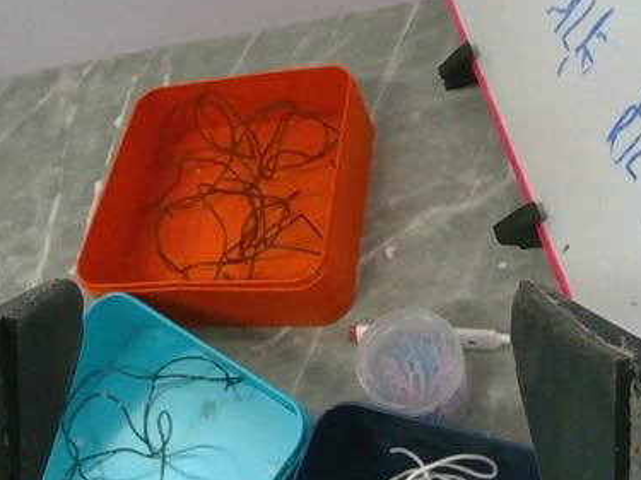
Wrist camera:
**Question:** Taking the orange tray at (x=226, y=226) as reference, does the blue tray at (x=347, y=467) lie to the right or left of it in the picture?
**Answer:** right

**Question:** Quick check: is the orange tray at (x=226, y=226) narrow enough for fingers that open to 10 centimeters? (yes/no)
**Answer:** no

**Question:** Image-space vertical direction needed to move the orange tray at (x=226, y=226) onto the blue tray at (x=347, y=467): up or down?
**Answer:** down

